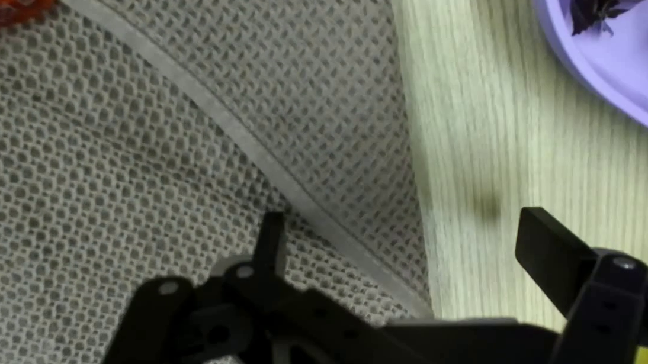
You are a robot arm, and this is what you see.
(1) Give the pixel coordinates of the pale wood-grain table.
Solution: (475,129)
(2) Find the distance between pixel (177,176) and the camera.
Solution: Relative to the camera, pixel (177,176) sits at a depth of 162 mm.
(3) What depth does the camera see pixel (183,45) at?
Solution: The camera's distance to pixel (183,45) comes out to 145 mm.
(4) Locate the taupe woven cloth and estimate the distance from the camera (millimetres).
Solution: (133,224), 166 mm
